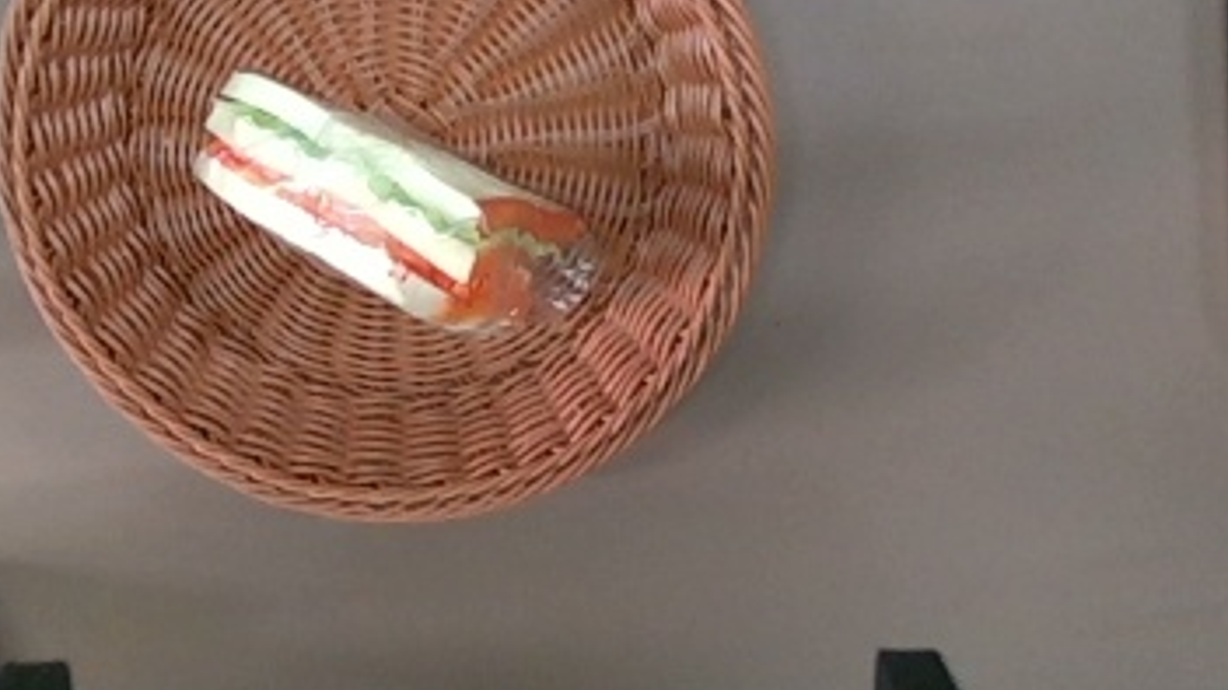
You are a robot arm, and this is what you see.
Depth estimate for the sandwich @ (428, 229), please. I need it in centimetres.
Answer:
45.5 centimetres
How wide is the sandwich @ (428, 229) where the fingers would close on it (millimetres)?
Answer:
52 millimetres
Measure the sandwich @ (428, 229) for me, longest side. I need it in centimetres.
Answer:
16.3 centimetres
